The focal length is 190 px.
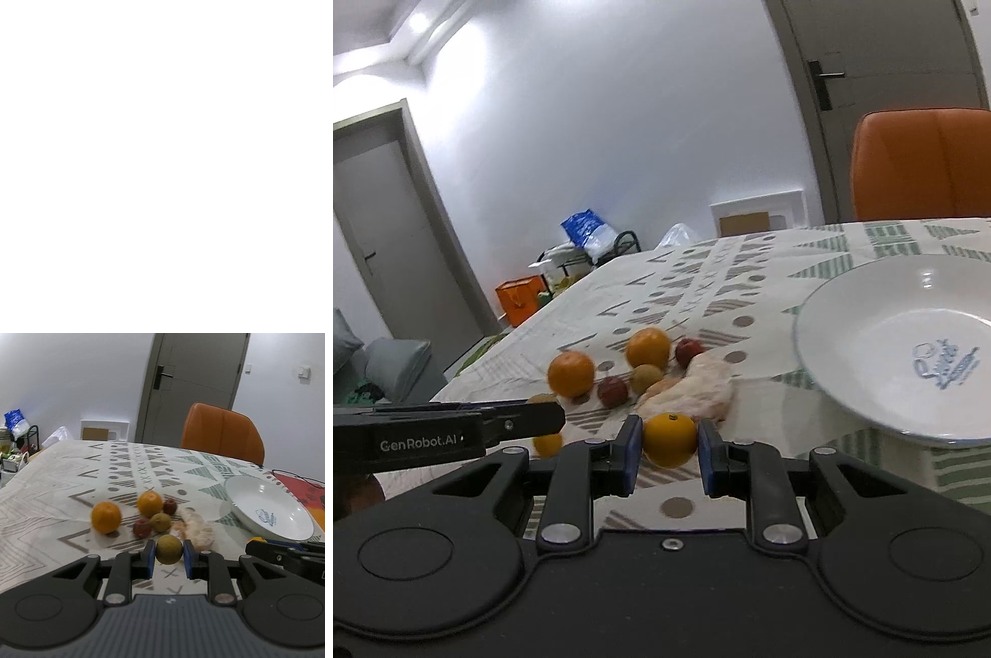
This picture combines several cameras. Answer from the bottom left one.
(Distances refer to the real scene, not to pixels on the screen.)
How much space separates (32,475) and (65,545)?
0.667 feet

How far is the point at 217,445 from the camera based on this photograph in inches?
33.15

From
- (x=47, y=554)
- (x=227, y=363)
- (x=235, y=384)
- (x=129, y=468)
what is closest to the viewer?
(x=47, y=554)

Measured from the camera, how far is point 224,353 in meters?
1.32

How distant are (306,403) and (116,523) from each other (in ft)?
4.07

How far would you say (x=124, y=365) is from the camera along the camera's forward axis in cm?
130.0

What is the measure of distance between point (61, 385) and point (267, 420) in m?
1.76

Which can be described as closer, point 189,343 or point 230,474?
point 230,474

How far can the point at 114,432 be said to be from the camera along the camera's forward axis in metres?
1.60

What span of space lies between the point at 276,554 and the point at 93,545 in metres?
0.20

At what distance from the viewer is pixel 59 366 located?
1.17 meters

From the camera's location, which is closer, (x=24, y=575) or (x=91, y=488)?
(x=24, y=575)

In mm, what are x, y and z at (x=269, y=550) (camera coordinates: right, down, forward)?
(94, 48, 140)

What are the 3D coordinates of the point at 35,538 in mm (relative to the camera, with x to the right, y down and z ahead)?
(-162, 53, 192)

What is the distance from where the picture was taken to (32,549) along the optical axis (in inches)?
7.00

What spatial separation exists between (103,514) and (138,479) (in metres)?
0.14

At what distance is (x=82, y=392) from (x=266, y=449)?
1609 millimetres

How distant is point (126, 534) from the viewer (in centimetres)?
23.9

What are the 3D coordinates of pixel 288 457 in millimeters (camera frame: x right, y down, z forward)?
(811, -256, 990)

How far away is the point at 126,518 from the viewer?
264 mm

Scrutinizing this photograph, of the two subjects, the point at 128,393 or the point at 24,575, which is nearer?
the point at 24,575

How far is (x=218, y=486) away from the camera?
0.40m

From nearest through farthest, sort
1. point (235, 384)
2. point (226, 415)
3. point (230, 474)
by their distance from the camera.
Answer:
point (230, 474)
point (226, 415)
point (235, 384)
